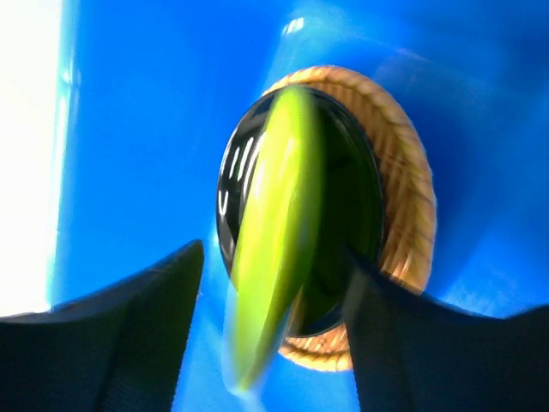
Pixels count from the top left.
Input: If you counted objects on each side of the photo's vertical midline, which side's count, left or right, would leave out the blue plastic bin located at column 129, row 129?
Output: Right.
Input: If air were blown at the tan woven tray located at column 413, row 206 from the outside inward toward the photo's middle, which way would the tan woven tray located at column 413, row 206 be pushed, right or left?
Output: Left.
